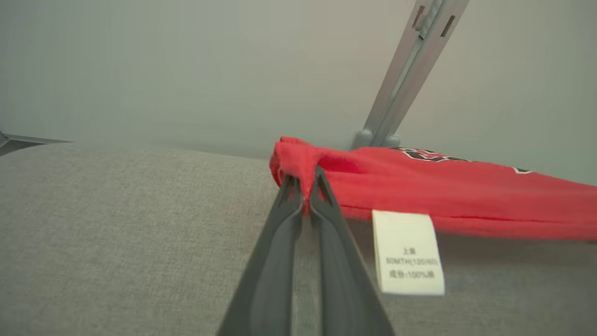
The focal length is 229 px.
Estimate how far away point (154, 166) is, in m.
0.237
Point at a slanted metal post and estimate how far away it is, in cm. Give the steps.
Pixel: (410, 70)
Edge pixels: (389, 64), (424, 81)
Apparent size = sqrt((424 - 389)**2 + (81 - 64)**2) = 39 px
Physical size ~ 7.9 cm
Depth = focal length * physical size / apparent size = 229 * 7.9 / 39 = 46.4 cm
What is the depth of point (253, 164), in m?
0.266
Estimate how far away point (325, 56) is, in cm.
43.5
